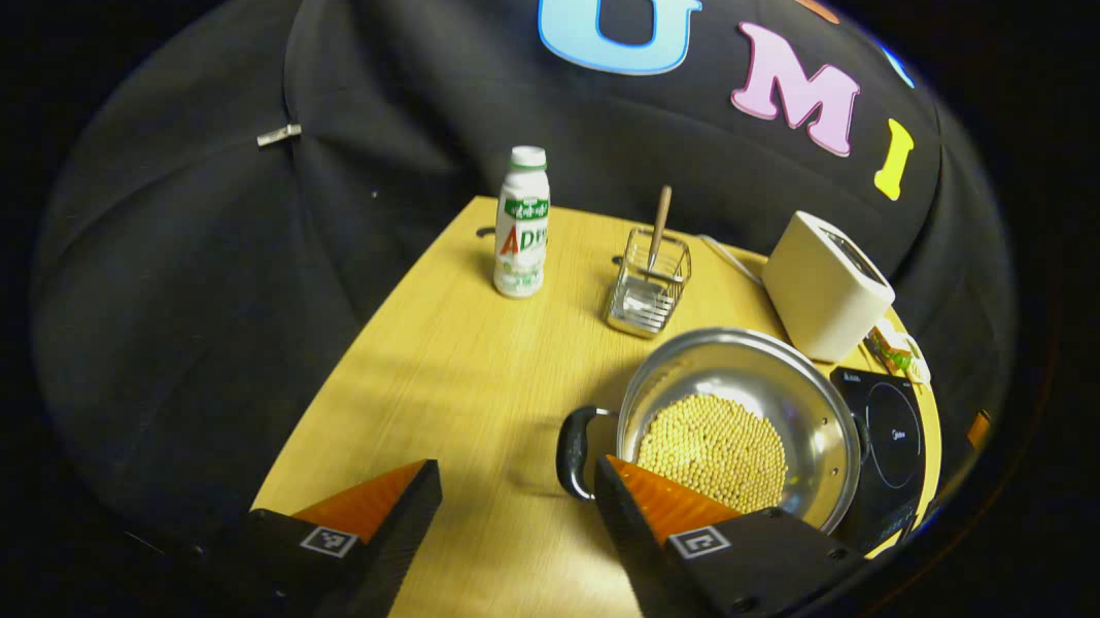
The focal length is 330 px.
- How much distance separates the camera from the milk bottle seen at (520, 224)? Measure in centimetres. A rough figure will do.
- 34 centimetres
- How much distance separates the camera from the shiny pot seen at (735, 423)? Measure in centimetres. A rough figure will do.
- 28 centimetres
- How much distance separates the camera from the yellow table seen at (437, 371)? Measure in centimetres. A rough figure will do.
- 32 centimetres
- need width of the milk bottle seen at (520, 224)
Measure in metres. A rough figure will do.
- 0.05 metres
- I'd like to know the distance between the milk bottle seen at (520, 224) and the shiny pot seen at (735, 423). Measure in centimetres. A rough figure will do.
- 33 centimetres
